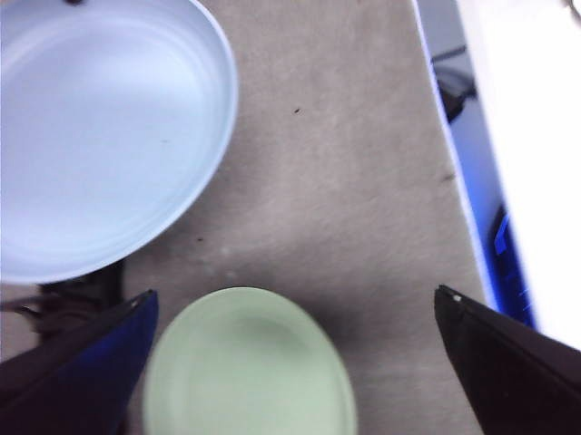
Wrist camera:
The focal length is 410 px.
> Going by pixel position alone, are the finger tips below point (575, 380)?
No
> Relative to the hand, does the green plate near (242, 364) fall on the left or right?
Left
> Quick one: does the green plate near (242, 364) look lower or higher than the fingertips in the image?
Lower
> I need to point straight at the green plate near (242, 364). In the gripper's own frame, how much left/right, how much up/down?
4.9 cm to the left; 18.3 cm down
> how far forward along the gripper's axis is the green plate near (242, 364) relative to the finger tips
18.8 cm
